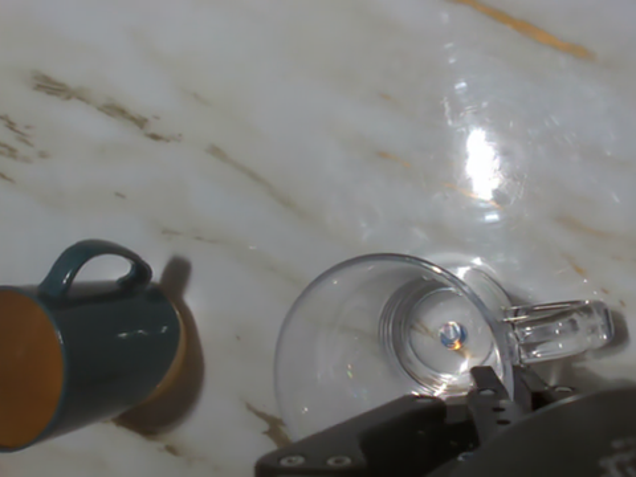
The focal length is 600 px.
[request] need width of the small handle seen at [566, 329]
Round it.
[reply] 3 cm
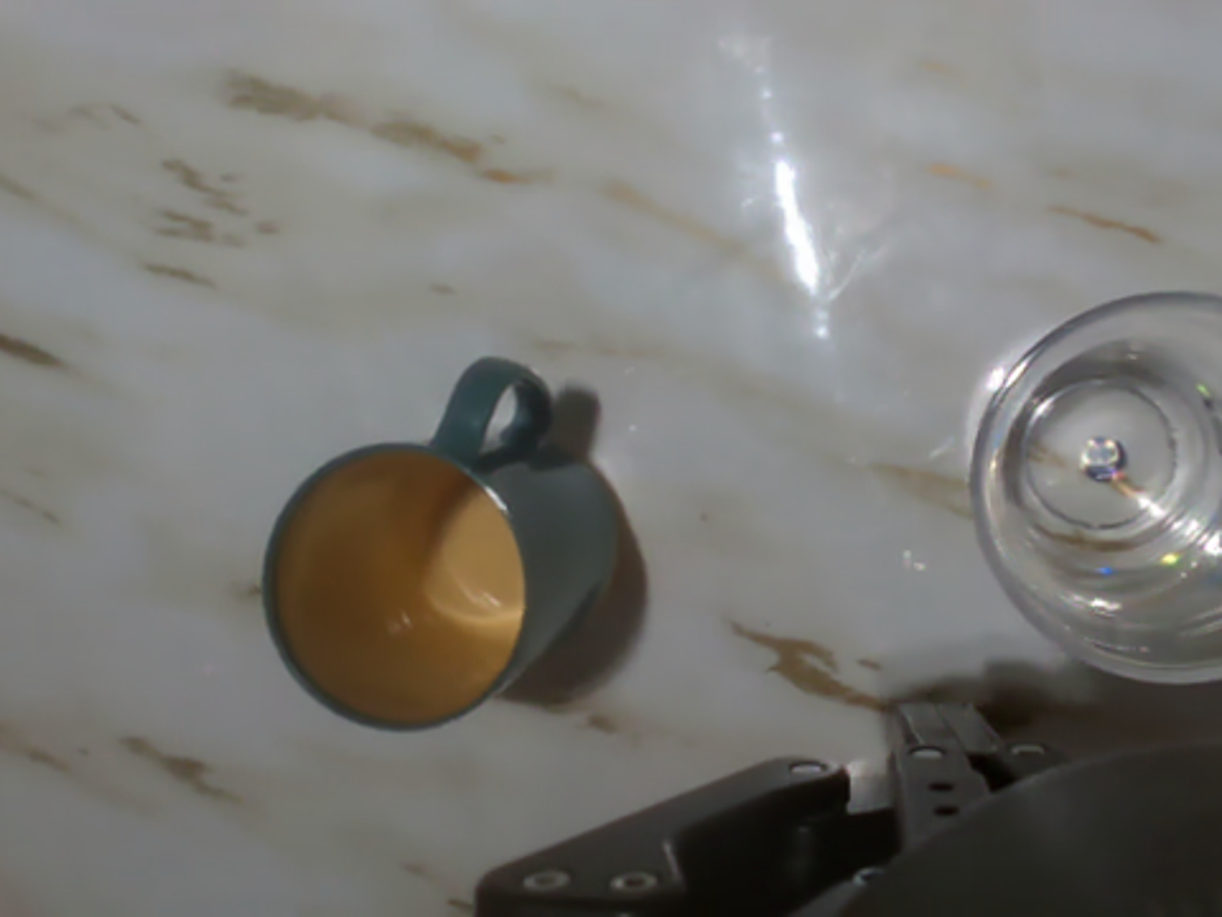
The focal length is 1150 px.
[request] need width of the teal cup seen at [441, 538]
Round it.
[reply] 8 cm
